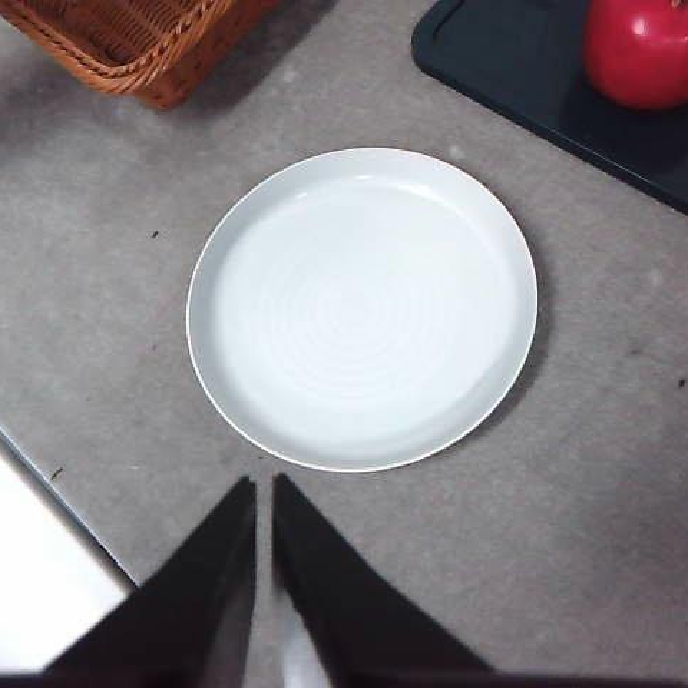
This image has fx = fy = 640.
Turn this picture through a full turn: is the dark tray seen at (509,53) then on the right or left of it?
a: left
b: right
b
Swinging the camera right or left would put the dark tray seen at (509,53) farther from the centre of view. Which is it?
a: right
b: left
b
